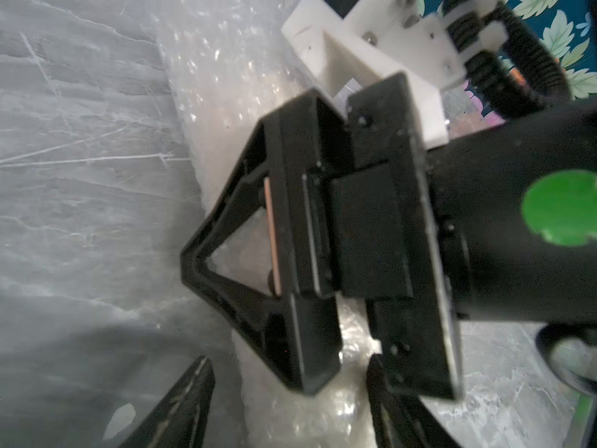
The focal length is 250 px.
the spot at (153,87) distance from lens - 18 cm
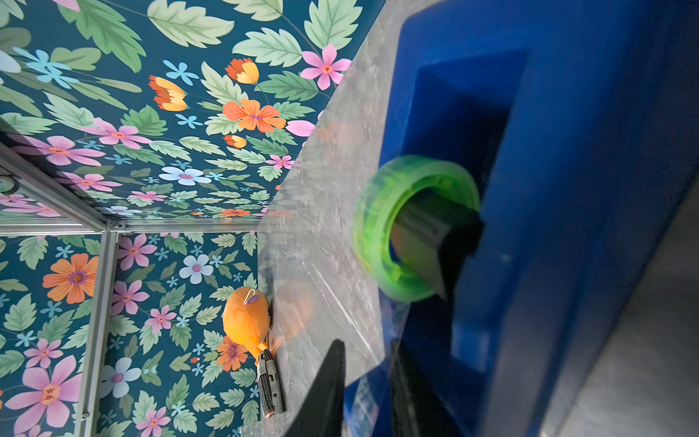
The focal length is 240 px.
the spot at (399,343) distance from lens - 8 cm
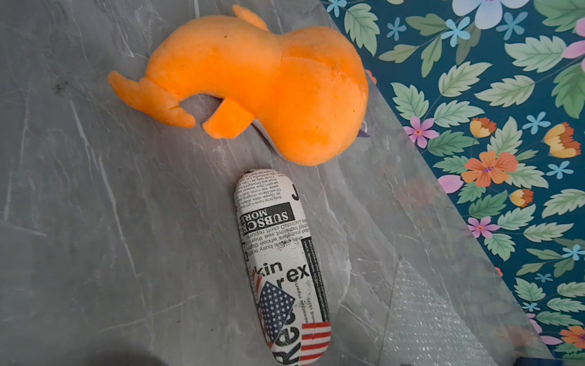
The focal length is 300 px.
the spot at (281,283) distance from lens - 24 cm
